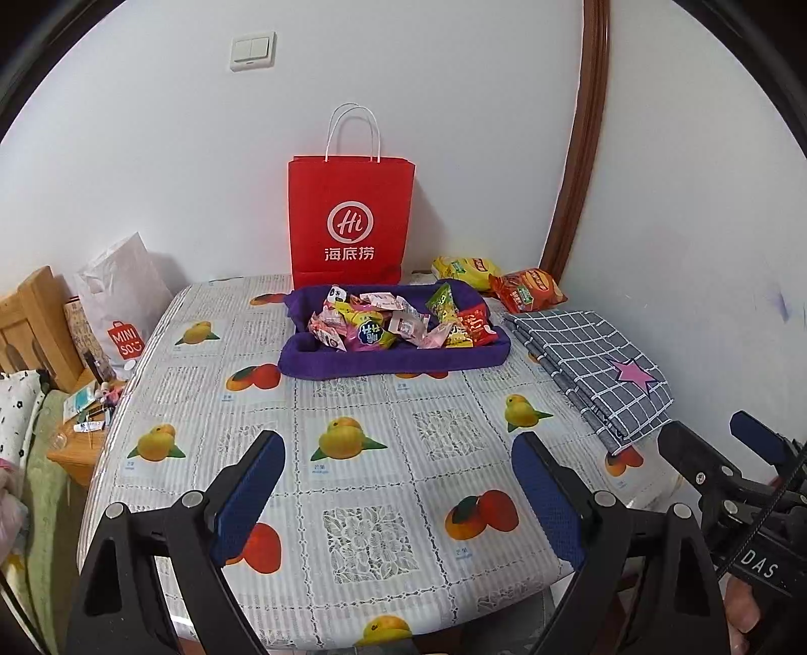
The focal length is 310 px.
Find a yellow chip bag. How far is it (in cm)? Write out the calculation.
Location: (469, 269)
Endpoints: (433, 260), (488, 276)
Size in the image = √((488 - 433)² + (276 - 260)²) = 57 px
Physical size ≈ 13.4 cm
Distance = focal length · physical size / size in the image = 310 · 13.4 / 57 = 72.9 cm
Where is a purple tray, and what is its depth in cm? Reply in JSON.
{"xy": [306, 357], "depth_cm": 40.5}
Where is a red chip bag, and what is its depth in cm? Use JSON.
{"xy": [530, 289], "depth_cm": 64.0}
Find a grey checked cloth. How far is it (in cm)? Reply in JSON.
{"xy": [620, 392], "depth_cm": 41.0}
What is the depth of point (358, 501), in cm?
28.5
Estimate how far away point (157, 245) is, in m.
0.531
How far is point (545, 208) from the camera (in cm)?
73.2
